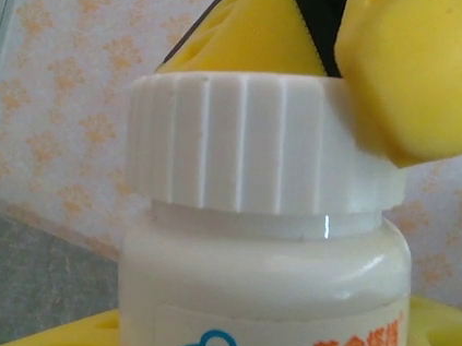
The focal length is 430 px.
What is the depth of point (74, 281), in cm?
55.4
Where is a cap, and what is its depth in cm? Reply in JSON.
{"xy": [227, 141], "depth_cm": 4.6}
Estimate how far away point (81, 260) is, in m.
0.601
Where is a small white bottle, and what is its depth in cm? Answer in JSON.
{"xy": [267, 269], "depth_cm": 4.6}
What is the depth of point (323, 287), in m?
0.047
